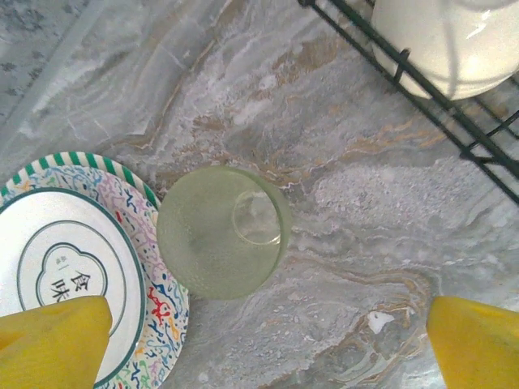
How far is the plates seen at 66,276 from where the fingertips are? No need to be exact. Answer in a sentence.

The plates seen at 66,276 are located 31 centimeters from the end effector's fingertips.

What two moves in the plane perpendicular to the gripper's axis would put the TCP in line with the bowl seen at 454,41? No need to be exact. Answer in a sentence.

Aiming the tool tip at the bowl seen at 454,41 without moving forward requires 11 centimeters to the right and 7 centimeters up.

Is the pale green frosted cup seen at 220,235 leftward or rightward of the gripper? Answer in a sentence.

For alignment with the pale green frosted cup seen at 220,235, the direction of travel is left.

